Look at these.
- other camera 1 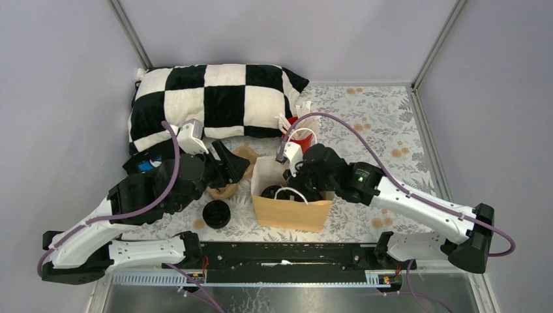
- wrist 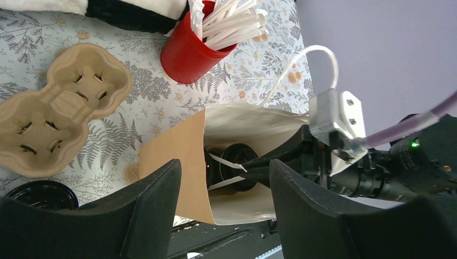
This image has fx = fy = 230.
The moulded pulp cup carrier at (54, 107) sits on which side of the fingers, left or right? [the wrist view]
left
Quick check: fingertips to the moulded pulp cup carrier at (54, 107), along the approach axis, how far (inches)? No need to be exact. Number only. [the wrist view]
6
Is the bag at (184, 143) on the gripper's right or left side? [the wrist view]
left
